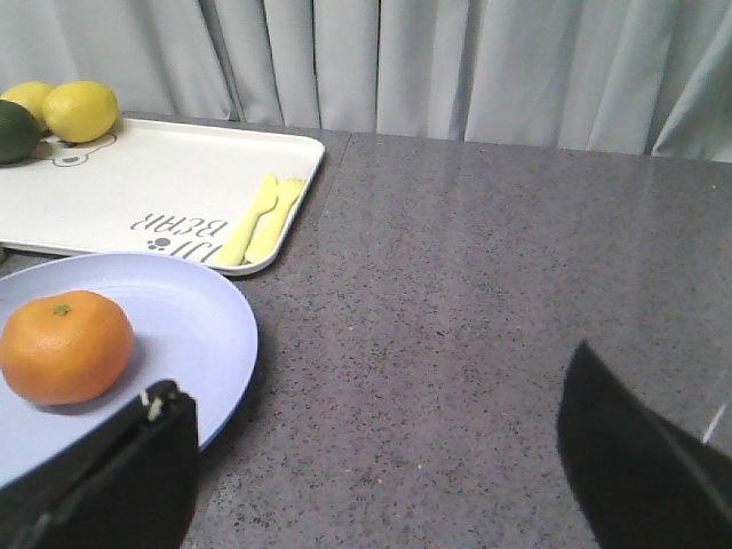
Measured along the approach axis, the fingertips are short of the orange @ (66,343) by 0.190 m.
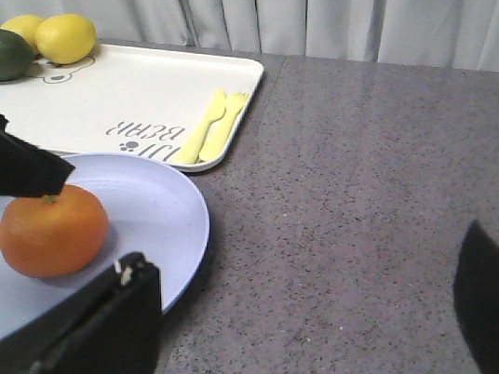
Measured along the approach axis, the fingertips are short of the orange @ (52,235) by 0.187 m.
